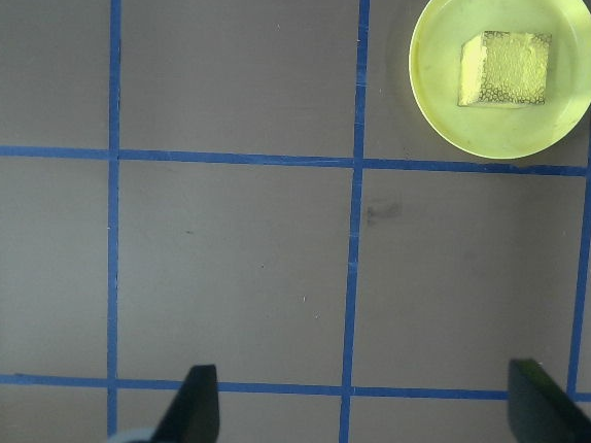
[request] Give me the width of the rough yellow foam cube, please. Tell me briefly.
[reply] The rough yellow foam cube measures 7.8 cm across.
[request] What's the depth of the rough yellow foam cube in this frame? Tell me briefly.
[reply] In camera coordinates, the rough yellow foam cube has a depth of 40.7 cm.
